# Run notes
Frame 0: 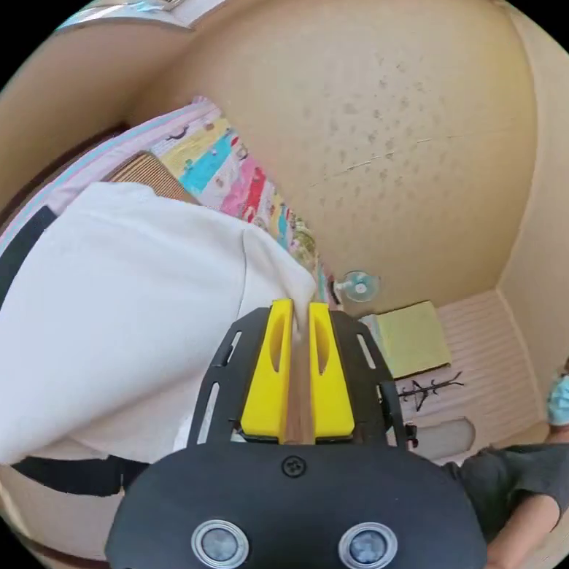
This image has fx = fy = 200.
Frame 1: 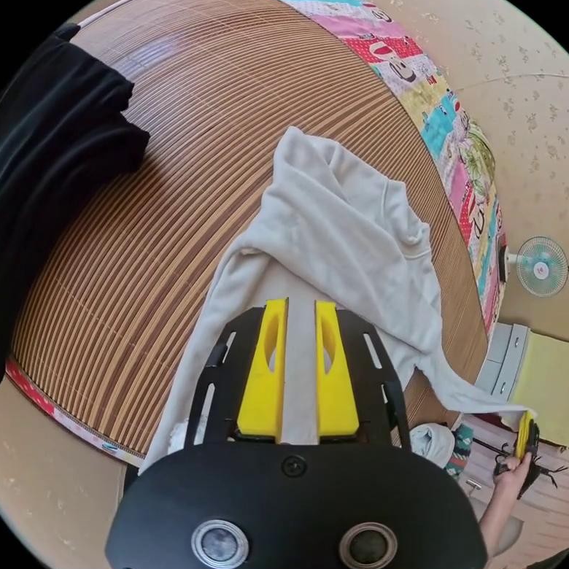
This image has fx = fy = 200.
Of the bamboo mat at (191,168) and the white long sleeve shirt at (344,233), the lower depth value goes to the bamboo mat.
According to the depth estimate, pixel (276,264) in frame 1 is 9.6 inches from the camera.
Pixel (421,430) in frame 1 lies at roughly 17.1 inches from the camera.
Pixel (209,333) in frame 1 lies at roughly 8.2 inches from the camera.
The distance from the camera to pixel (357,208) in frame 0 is 63.1 inches.
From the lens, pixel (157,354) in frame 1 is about 7.6 inches away.
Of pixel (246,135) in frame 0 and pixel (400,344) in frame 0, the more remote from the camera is pixel (400,344) in frame 0.
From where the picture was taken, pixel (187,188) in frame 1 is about 8.0 inches away.
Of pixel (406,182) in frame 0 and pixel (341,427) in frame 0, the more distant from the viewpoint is pixel (406,182) in frame 0.
